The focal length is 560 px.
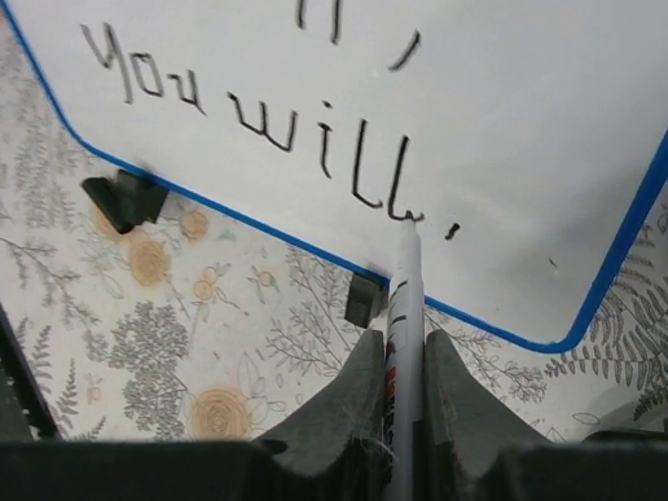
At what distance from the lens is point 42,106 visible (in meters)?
0.400

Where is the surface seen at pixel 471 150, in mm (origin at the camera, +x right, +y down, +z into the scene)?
(48, -34, 190)

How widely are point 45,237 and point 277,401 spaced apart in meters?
0.195

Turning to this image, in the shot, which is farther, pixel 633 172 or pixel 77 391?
pixel 77 391

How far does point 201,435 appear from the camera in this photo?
0.337m

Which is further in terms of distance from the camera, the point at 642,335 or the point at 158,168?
the point at 158,168

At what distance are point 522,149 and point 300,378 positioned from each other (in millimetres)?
188

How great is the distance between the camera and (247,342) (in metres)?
0.328

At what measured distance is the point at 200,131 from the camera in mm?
270

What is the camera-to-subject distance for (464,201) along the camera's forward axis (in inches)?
8.18

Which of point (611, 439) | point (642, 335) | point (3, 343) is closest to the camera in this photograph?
point (611, 439)

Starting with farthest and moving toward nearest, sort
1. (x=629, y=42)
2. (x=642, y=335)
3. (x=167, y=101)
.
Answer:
(x=167, y=101), (x=642, y=335), (x=629, y=42)

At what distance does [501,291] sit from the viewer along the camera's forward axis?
9.00 inches

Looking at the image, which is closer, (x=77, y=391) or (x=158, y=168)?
(x=158, y=168)

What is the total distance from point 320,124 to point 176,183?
11.9 cm

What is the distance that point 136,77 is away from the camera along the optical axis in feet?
0.884

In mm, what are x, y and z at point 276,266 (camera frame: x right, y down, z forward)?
(-31, 9, 323)

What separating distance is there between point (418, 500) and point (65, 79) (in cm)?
28.9

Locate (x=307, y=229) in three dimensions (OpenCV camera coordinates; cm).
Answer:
(-1.2, -1.0, 27.4)

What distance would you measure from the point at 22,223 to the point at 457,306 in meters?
0.303

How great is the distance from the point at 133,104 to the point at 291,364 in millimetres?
155

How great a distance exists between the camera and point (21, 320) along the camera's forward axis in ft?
1.302

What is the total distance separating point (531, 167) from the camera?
0.591ft
